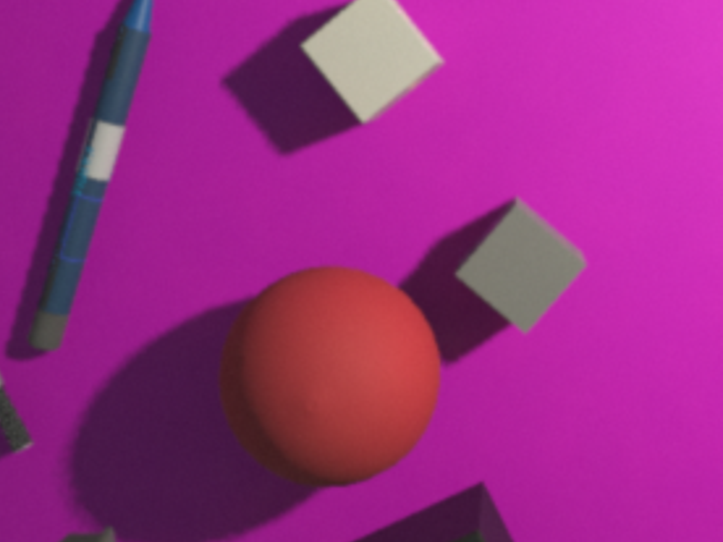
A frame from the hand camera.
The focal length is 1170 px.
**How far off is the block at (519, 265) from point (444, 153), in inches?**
1.9 in or so.

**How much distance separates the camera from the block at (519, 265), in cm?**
I'd say 35.3 cm.

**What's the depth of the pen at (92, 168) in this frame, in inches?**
Around 15.1 in.

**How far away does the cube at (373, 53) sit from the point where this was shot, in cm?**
It's about 34.7 cm away.

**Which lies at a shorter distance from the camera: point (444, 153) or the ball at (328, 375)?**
The ball at (328, 375) is closest.

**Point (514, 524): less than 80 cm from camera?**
yes

